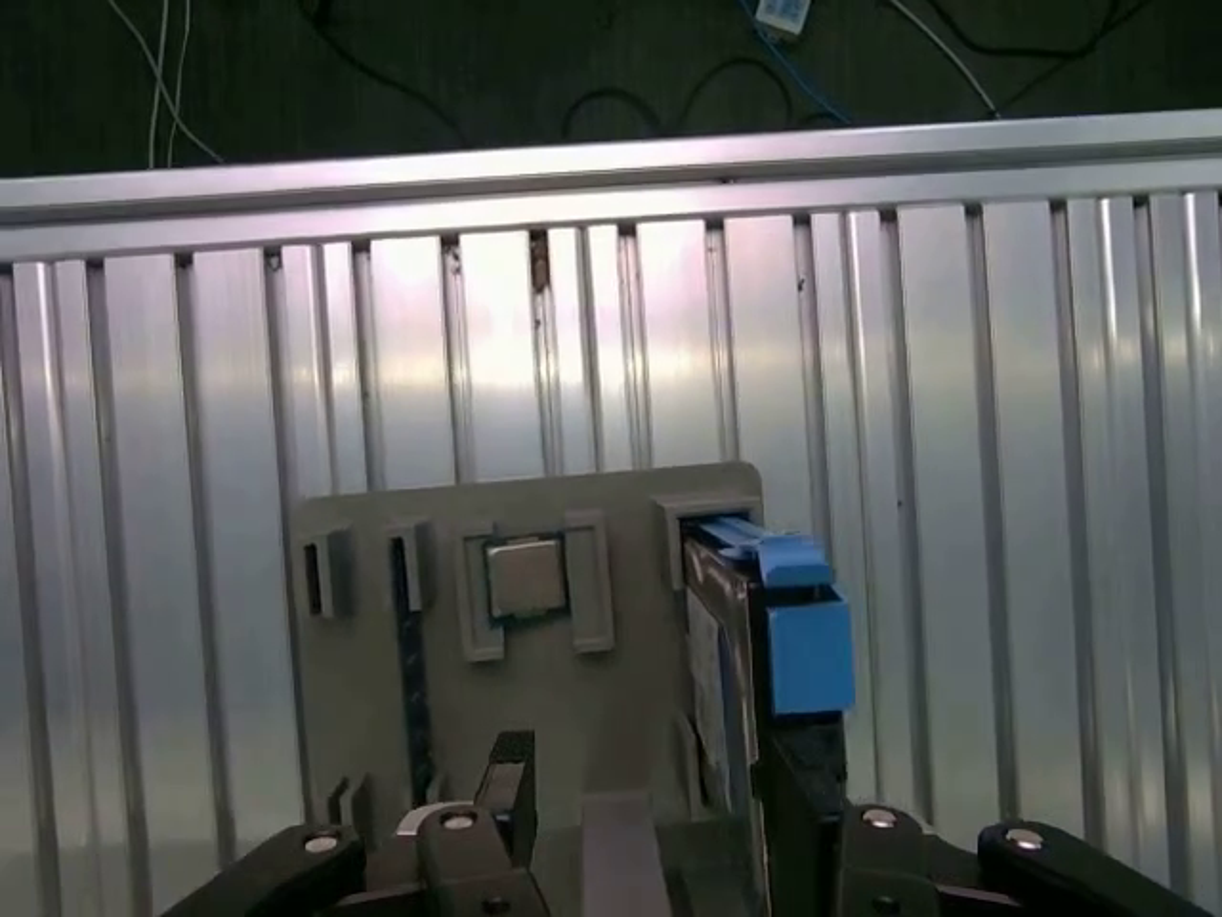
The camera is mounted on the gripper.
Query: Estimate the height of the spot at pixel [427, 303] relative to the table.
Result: It's 0 mm up.
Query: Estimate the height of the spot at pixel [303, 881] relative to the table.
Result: Its height is 245 mm.
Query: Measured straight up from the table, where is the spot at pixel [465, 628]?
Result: It's 19 mm up.
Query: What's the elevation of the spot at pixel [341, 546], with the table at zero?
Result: Its height is 17 mm.
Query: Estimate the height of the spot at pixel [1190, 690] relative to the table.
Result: Its height is 0 mm.
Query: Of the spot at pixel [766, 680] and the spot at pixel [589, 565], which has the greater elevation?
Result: The spot at pixel [766, 680] is higher.
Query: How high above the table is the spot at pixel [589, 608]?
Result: It's 16 mm up.
